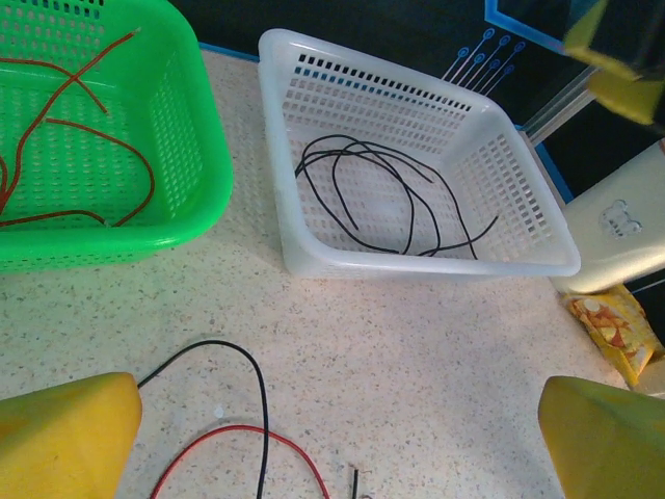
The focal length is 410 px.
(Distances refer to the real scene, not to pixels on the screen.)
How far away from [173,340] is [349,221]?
222 millimetres

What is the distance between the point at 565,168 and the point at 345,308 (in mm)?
632

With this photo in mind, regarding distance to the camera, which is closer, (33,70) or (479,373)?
(33,70)

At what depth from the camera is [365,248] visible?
1.443ft

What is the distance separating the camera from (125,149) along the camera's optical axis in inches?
14.44

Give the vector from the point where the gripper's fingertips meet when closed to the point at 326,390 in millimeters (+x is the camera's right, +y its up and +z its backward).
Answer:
(-6, -88, -255)

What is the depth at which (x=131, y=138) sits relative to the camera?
1.230 feet

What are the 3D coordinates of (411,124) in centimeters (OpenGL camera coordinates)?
(10.5, 16.4, -53.2)

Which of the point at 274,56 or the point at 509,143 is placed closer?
the point at 274,56

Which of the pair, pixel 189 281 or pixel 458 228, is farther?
pixel 458 228

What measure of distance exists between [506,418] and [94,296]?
406mm

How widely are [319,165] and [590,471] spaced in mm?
425

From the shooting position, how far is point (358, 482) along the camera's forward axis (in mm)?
321

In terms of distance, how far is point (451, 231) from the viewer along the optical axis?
20.59 inches

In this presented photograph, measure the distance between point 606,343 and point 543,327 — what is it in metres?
0.089

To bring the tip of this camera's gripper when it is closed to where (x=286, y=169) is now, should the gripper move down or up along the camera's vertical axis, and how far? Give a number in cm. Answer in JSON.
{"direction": "up", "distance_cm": 9.4}

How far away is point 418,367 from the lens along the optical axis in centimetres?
40.2

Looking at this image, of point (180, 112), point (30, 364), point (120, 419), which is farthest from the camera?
point (180, 112)

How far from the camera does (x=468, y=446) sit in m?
0.383

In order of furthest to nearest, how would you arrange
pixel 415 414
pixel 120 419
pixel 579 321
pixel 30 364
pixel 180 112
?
pixel 579 321
pixel 415 414
pixel 180 112
pixel 30 364
pixel 120 419

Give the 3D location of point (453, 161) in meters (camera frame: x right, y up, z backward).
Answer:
(0.173, 0.125, -0.577)

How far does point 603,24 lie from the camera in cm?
26.1

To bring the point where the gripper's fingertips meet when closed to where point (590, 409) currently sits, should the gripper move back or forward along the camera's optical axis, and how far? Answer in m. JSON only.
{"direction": "back", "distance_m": 0.017}

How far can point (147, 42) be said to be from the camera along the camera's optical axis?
360 millimetres

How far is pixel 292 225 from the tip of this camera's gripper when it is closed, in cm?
20.2

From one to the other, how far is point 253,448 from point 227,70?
42.0 cm

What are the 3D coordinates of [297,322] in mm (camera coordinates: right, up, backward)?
(-31, -67, -367)
